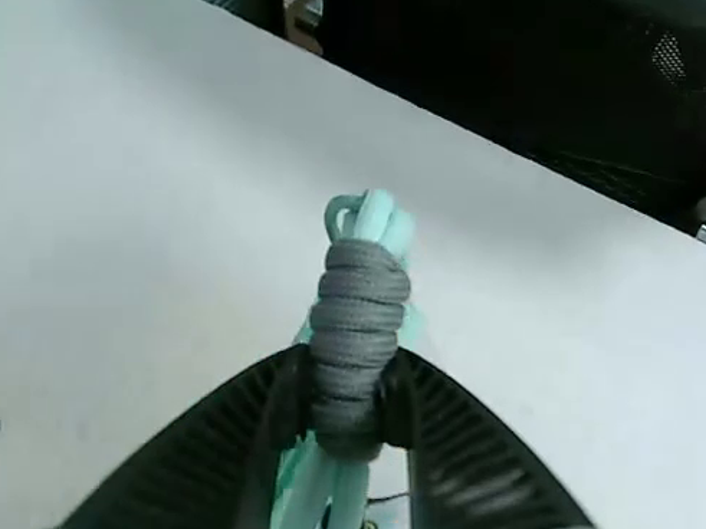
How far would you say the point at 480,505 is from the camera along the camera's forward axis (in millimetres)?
89

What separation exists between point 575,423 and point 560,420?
0.033ft

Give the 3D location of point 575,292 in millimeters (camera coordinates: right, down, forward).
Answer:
(156, 20, 451)

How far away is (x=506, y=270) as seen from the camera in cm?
45.3

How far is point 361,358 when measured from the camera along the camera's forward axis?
0.129 meters

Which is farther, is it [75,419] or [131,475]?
[75,419]

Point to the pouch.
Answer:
[327, 509]

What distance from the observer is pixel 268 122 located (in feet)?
1.600

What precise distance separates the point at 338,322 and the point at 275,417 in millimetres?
27

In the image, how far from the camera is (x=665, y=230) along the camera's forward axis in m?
0.484

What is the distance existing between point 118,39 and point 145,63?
0.034 meters

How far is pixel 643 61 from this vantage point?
0.466 meters

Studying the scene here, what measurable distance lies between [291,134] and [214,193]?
0.075 metres

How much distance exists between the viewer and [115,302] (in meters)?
0.409

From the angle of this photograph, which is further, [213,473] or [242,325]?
[242,325]

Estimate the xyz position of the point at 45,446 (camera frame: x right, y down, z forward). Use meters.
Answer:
(-0.170, 0.100, 0.363)

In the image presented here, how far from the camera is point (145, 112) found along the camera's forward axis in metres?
0.481

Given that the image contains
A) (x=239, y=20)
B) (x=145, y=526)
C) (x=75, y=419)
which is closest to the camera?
(x=145, y=526)
